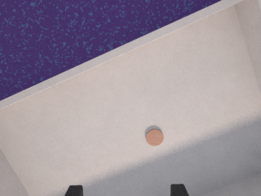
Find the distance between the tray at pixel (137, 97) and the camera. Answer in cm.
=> 20.2 centimetres
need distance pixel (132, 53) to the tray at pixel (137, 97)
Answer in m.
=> 0.043 metres
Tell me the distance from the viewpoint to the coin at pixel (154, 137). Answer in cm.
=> 20.9 centimetres
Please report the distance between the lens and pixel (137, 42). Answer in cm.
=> 15.7 centimetres
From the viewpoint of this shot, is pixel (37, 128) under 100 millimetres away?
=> No
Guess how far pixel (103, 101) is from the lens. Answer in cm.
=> 20.4 centimetres
